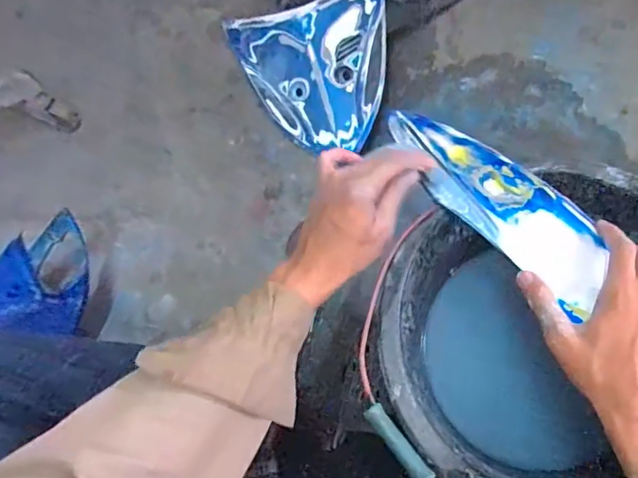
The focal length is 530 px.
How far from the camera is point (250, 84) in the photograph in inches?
34.91

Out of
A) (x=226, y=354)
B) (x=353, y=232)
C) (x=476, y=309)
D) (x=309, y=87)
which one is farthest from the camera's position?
(x=309, y=87)

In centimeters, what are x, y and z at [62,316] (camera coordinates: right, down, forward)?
(-29.6, 9.2, 70.4)

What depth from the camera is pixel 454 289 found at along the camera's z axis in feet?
2.50

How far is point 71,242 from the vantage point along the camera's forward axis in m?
0.76

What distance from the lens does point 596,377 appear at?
14.22 inches

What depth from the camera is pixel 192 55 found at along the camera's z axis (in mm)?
999

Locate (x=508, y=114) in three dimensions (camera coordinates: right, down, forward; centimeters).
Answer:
(30.0, -19.7, 80.2)

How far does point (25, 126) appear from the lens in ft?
2.94

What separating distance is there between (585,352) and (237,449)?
0.28m

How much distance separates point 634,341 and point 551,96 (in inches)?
21.67

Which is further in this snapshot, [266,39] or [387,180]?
[266,39]

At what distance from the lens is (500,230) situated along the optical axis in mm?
452

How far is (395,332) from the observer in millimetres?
473

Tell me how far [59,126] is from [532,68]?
754 mm

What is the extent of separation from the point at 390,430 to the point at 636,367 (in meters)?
0.20

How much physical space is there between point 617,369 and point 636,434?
4.5 cm

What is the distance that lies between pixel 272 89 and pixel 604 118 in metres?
0.53

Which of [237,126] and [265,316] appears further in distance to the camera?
[237,126]

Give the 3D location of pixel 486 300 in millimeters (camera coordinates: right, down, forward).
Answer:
(245, 89, 748)

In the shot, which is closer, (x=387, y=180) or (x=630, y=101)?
(x=387, y=180)

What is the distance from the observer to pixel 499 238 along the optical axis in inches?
17.67

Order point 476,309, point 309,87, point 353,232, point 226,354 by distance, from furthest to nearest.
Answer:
point 309,87, point 476,309, point 353,232, point 226,354
